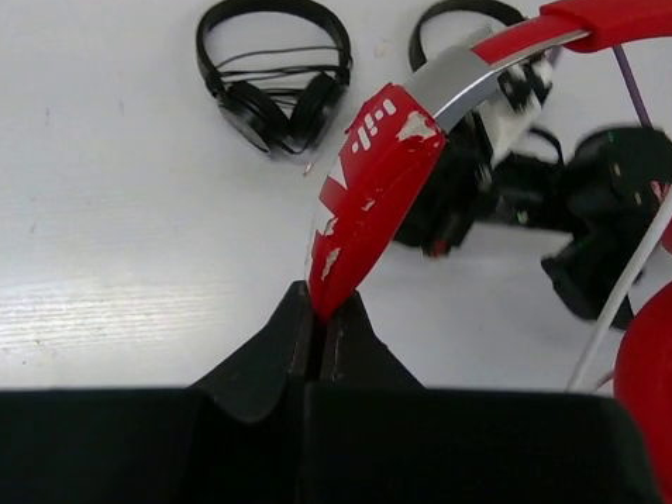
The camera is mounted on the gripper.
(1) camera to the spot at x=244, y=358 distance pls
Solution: 94 mm
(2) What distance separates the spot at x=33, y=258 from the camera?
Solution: 479 mm
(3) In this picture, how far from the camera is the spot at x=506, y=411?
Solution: 34 mm
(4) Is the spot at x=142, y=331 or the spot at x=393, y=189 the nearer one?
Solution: the spot at x=393, y=189
